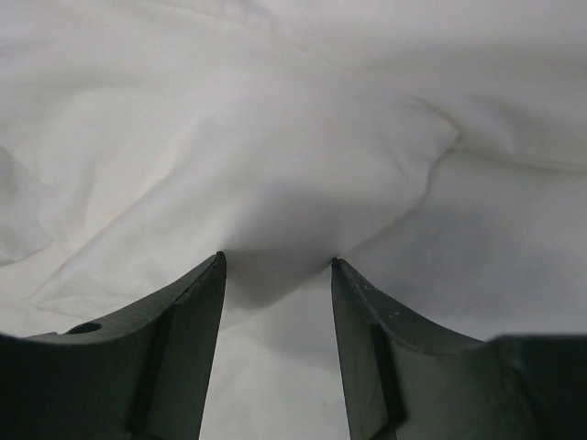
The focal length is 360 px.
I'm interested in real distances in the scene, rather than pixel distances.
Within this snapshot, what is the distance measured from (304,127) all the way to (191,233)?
0.071m

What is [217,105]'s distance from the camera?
14.9cm

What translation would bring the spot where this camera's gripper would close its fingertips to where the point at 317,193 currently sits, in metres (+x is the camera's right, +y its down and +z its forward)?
(0.017, -0.030, 0.000)

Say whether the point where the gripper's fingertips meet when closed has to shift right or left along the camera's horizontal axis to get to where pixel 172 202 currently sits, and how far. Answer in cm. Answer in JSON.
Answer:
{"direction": "left", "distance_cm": 4.8}

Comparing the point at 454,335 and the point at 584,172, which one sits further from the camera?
the point at 584,172

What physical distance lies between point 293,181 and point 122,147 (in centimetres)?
8.2

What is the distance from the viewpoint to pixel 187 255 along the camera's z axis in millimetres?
170

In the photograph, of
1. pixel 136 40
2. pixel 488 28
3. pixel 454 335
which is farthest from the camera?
pixel 136 40

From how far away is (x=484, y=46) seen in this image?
0.123m

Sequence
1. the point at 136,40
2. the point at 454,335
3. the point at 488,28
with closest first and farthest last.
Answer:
the point at 454,335 → the point at 488,28 → the point at 136,40

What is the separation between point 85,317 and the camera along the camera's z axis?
19.9 centimetres

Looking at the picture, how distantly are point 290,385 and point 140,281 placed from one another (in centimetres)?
9.8

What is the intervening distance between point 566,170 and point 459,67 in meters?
0.056

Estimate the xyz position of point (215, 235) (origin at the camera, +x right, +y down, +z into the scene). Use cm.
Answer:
(-3.5, 0.6, 16.3)

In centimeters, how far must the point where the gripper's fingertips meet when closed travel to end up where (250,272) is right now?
2.5

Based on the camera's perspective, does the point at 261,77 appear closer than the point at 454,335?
No

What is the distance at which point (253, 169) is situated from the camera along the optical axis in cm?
15.1

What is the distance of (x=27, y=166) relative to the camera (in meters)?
0.175

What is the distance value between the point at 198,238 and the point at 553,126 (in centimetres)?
14.9

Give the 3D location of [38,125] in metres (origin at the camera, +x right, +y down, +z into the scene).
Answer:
(-0.118, -0.045, 0.166)

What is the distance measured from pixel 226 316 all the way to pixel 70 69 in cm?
13.7

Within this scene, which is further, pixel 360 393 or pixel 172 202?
pixel 172 202

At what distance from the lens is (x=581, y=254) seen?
142 mm

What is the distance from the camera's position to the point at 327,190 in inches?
5.88

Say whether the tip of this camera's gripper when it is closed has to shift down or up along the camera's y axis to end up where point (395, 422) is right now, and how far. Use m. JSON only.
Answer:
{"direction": "down", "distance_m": 0.019}

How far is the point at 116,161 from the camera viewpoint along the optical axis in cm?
16.7

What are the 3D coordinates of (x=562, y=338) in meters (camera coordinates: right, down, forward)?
(0.025, 0.011, 0.033)
